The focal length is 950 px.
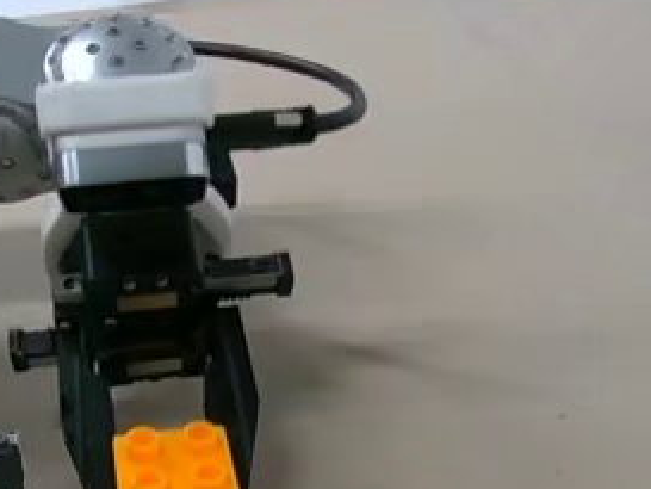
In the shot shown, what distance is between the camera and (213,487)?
0.245 metres

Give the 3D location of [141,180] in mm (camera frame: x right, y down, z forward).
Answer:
(-54, -19, 278)

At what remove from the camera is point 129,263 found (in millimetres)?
294

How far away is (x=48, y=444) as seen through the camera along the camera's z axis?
329mm

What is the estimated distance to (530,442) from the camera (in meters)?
0.325

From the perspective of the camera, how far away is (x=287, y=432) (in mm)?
329

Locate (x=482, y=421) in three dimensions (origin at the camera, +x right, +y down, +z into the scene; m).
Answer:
(0.056, 0.063, 0.333)

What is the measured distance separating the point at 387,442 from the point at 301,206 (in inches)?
6.70

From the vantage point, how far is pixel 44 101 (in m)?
0.278

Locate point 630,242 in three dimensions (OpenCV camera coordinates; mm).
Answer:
(137, 0, 437)

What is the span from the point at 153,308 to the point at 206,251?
27 millimetres

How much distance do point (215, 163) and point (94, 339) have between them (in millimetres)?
80

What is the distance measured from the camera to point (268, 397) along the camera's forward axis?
34.6cm

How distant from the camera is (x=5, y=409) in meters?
0.346

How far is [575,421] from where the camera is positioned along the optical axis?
0.334 metres
